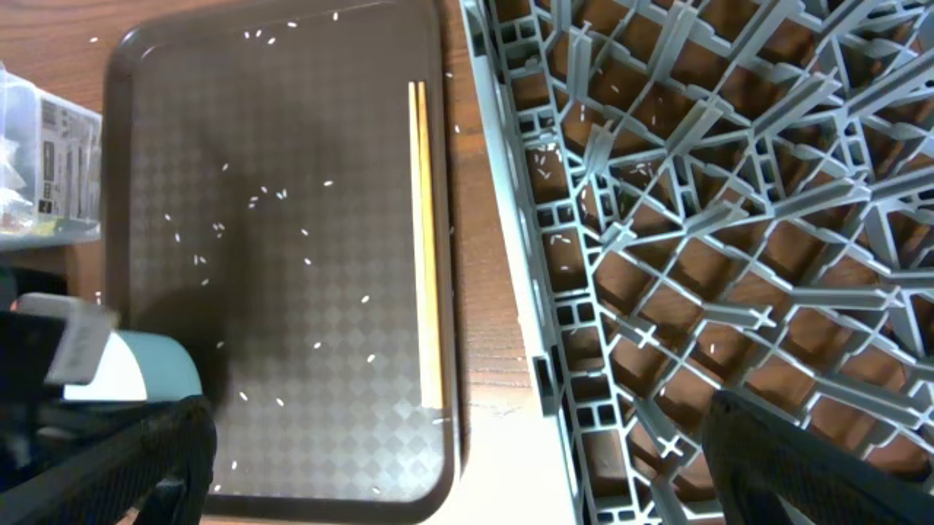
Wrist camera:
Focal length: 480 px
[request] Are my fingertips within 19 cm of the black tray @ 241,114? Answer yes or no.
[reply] no
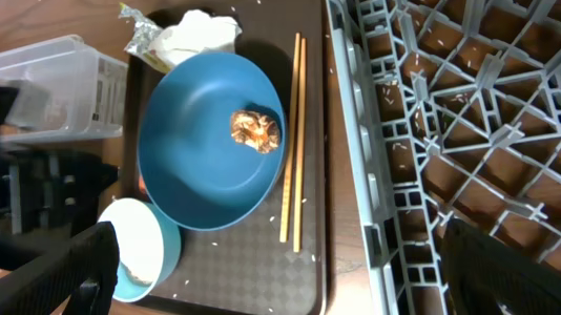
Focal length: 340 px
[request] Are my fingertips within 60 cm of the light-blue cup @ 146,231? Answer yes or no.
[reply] yes
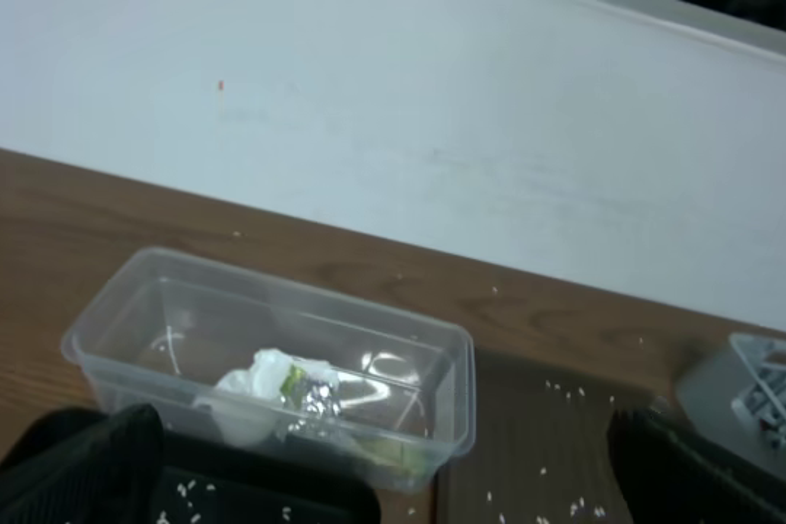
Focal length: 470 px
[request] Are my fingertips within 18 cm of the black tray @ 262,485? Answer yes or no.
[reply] no
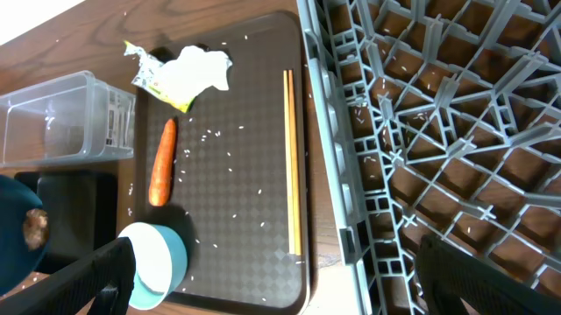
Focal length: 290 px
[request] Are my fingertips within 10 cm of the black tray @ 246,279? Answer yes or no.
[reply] no
